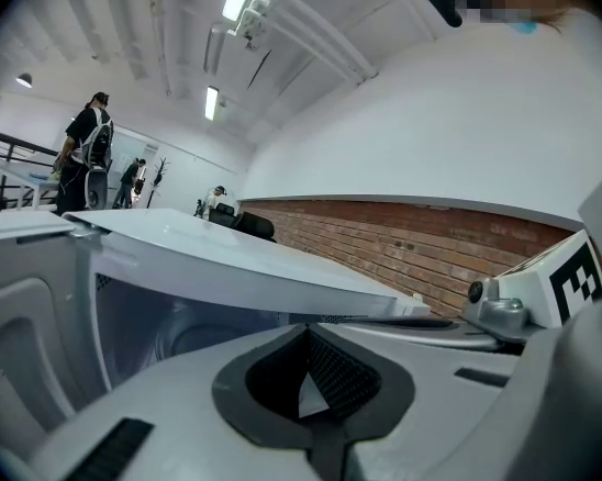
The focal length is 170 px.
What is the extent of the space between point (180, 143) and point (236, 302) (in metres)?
4.781

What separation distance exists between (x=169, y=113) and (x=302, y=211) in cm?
433.6

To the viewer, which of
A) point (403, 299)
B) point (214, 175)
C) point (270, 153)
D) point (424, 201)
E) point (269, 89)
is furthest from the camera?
point (214, 175)

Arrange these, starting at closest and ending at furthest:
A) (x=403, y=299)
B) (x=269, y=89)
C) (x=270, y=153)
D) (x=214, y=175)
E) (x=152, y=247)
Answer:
(x=152, y=247)
(x=403, y=299)
(x=269, y=89)
(x=270, y=153)
(x=214, y=175)

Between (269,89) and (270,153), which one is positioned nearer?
(269,89)

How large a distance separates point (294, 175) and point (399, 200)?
125.1 centimetres

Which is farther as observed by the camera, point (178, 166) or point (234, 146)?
point (234, 146)

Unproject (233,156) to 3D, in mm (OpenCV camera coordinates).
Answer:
(-1746, -2175, 3879)

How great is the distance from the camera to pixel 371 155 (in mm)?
976

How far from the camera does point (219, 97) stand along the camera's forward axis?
234.6cm

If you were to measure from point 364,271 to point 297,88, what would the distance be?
271.1 cm

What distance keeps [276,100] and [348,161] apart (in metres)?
2.328

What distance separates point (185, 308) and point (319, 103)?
2661 mm

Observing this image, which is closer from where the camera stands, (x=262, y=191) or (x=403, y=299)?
(x=403, y=299)

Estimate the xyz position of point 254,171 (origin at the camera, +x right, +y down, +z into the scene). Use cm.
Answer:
(-104.6, -154.2, 351.3)

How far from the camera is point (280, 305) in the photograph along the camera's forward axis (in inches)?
5.31

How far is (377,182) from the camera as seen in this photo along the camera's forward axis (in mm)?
895

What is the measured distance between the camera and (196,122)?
10.461 feet

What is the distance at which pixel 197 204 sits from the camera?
365.3 centimetres

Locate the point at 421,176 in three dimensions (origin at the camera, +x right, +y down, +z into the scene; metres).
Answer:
(0.589, -0.318, 0.683)

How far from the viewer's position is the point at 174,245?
98 mm

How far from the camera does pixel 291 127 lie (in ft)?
8.061

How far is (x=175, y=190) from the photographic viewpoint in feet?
10.920
